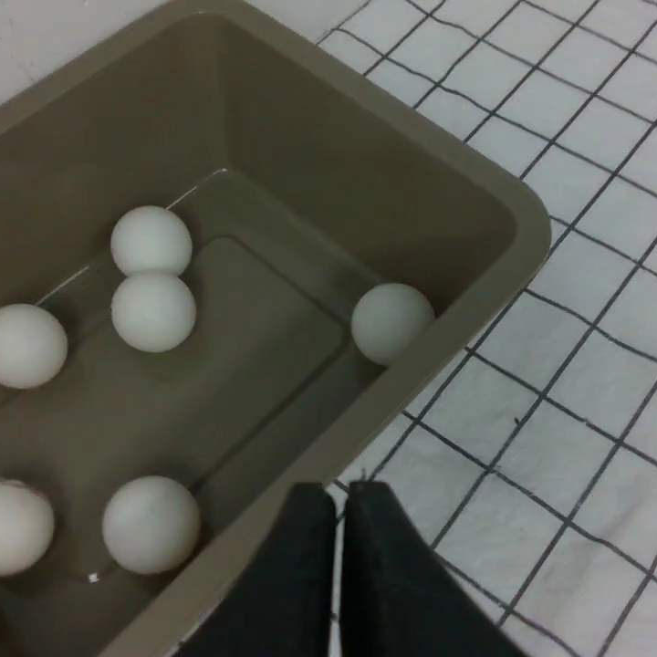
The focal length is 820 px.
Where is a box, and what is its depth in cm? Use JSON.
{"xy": [203, 119], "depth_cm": 44.4}
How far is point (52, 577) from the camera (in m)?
0.354
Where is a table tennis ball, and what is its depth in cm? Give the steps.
Location: (151, 526)
Opposite edges: (103, 535), (199, 514)
Apparent span = √((199 − 103)² + (535 − 514)²) = 98 px
True span ≈ 4.0 cm
Depth = focal length × true span ÷ apparent span = 820 × 4.0 ÷ 98 = 33.5 cm
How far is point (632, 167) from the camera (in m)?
0.466
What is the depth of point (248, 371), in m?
0.402
